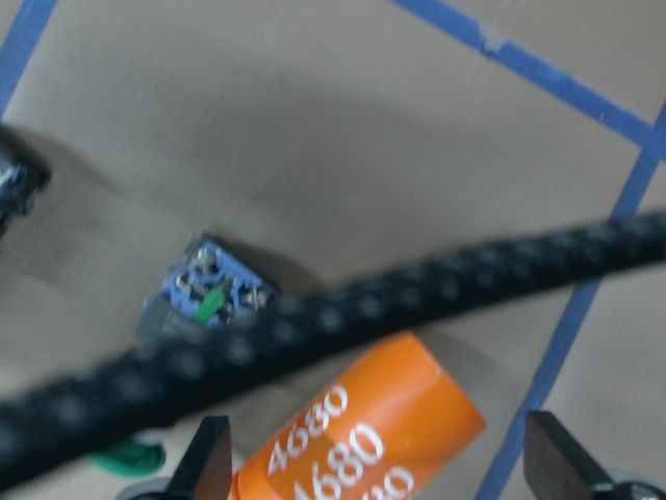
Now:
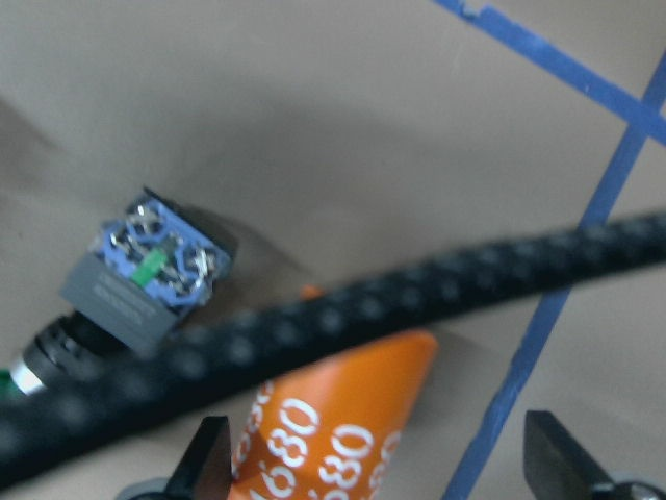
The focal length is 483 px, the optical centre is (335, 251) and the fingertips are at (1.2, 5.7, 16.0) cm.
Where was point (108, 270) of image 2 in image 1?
[174, 309]
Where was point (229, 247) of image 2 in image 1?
[276, 281]
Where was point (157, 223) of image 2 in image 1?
[215, 265]
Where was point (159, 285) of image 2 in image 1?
[219, 322]
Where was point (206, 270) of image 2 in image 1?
[257, 305]
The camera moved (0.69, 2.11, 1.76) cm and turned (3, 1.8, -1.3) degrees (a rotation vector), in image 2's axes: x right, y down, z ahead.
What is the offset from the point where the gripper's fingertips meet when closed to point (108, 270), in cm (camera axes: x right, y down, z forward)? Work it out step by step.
Same point in image 1: (174, 309)
Lens distortion: small
Corrected for the turn = (174, 309) rotated by (-3, -1.8, 1.3) degrees = (154, 332)
Shift in y = 332 - 270 = 62 px
Pixels from centre = 332 - 251 = 81 px
Depth = (focal length * move down - pixels from centre * move ahead) / shift = (483 * 2.11 - 81 * 1.76) / 62 = (1019.13 - 142.56) / 62 = 876.57 / 62 = 14.1 cm
Right of the camera = (x - centre x) * depth / focal length = (108 - 335) * 14.1 / 483 = -6.6 cm
Down from the camera = (y - centre y) * depth / focal length = (270 - 251) * 14.1 / 483 = 0.6 cm
Offset = (right, down, depth) - fingertips = (-6.6, 0.6, 14.1) - (1.2, 5.7, 16.0) = (-7.8, -5.1, -1.9) cm
Between the fingers? no
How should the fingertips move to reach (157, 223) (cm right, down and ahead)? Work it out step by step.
Same point in image 1: (215, 265)
Lens distortion: small
Corrected for the turn = (215, 265) rotated by (-3, -1.8, 1.3) degrees = (198, 288)
Shift in y = 288 - 223 = 65 px
Pixels from centre = 288 - 251 = 37 px
Depth = (focal length * move down - pixels from centre * move ahead) / shift = (483 * 2.11 - 37 * 1.76) / 65 = (1019.13 - 65.12) / 65 = 954.01 / 65 = 14.7 cm
Right of the camera = (x - centre x) * depth / focal length = (157 - 335) * 14.7 / 483 = -5.4 cm
Down from the camera = (y - centre y) * depth / focal length = (223 - 251) * 14.7 / 483 = -0.9 cm
Offset = (right, down, depth) - fingertips = (-5.4, -0.9, 14.7) - (1.2, 5.7, 16.0) = (-6.6, -6.6, -1.3) cm
Between the fingers? no
